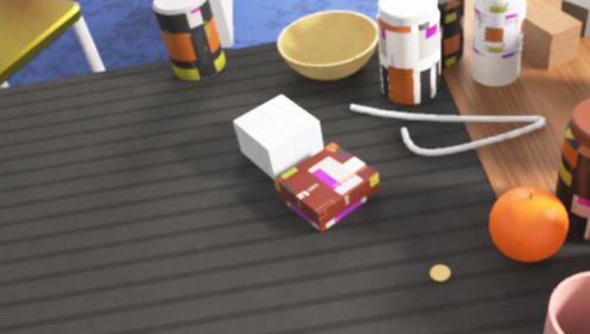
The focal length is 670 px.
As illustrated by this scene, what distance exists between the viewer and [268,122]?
0.777 meters

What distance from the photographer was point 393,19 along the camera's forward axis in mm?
765

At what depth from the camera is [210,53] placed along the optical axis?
932mm

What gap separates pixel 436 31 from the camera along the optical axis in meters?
0.782

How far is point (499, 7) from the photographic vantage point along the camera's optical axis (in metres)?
0.768

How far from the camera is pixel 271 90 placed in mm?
910

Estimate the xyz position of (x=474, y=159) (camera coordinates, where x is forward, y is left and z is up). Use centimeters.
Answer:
(74.7, -20.4, 0.8)

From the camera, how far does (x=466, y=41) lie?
3.031ft

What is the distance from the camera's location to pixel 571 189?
1.984 feet

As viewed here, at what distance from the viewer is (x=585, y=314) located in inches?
20.02
